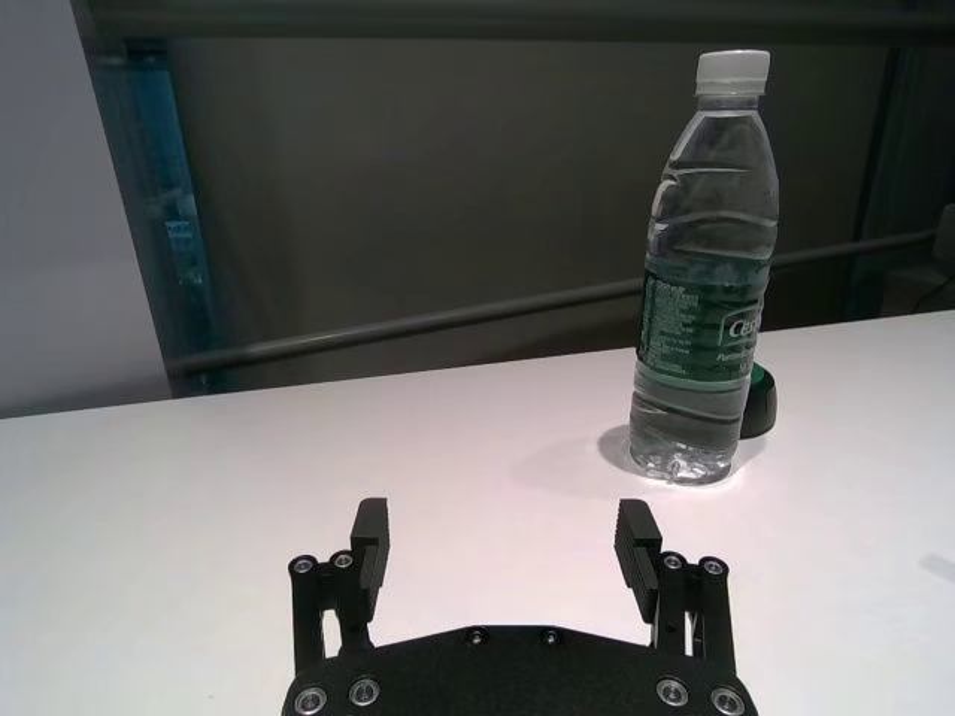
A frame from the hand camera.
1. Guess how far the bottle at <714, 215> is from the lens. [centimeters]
About 27.7 centimeters
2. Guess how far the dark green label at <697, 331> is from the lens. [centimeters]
About 29.8 centimeters
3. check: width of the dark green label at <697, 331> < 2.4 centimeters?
Nope
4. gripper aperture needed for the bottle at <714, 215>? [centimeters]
About 5.9 centimeters
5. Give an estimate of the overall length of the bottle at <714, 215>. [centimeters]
About 22.1 centimeters
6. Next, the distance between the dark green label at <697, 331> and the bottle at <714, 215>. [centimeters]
About 5.8 centimeters
